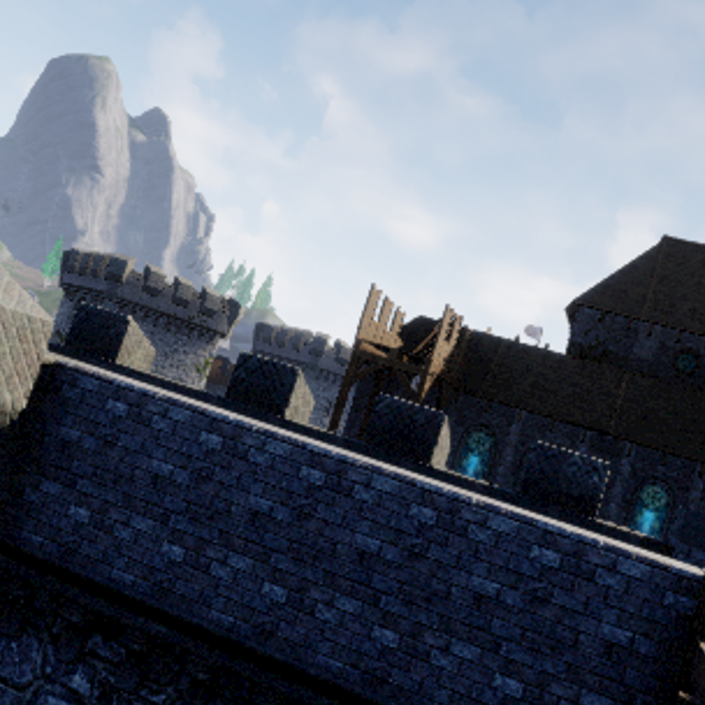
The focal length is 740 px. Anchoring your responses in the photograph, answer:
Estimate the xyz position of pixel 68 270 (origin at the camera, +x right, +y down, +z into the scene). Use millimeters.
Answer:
(-23059, -6780, 63686)

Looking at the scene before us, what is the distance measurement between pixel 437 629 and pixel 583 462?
5.02 meters

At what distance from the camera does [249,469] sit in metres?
9.75

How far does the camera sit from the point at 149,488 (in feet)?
33.3

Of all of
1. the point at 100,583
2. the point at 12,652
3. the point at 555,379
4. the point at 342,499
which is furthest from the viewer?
the point at 555,379

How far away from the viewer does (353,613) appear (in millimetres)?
8991

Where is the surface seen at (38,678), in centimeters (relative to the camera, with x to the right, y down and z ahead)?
(-428, 451, 1075)

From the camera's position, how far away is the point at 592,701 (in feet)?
26.1

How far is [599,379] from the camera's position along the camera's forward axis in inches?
1325

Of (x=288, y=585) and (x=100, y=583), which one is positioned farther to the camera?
(x=100, y=583)

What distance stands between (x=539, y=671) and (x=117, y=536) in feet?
18.6

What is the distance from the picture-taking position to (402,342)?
3454 centimetres

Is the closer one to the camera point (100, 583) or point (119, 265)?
point (100, 583)

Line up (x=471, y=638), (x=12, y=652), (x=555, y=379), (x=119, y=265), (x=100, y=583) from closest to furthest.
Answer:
(x=471, y=638) < (x=100, y=583) < (x=12, y=652) < (x=555, y=379) < (x=119, y=265)

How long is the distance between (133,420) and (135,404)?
22cm

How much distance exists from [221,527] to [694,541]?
718cm

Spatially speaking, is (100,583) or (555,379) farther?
(555,379)

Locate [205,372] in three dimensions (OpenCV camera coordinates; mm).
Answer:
(-11990, 1670, 63591)

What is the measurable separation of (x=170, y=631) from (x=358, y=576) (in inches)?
105

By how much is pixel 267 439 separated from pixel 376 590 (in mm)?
2353

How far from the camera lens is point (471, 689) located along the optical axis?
27.6ft

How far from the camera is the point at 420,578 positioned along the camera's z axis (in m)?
8.80

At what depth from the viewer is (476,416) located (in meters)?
34.1
